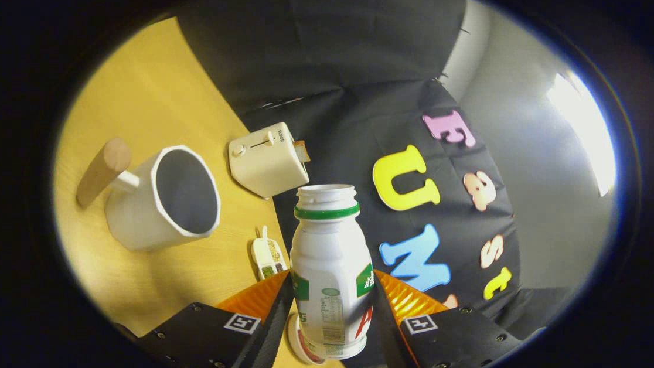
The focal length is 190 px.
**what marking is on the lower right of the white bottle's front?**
a red letter, like an a

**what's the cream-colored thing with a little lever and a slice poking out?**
a toy toaster

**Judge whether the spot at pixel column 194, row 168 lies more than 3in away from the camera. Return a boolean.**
True

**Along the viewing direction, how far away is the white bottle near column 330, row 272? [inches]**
It's roughly 3.8in from the lens.

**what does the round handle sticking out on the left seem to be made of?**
wood

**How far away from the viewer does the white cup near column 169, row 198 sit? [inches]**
It's roughly 5.1in from the lens.

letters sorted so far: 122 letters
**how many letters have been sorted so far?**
122 letters have been sorted so far.

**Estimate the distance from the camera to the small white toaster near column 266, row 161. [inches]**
17.5in from the camera.

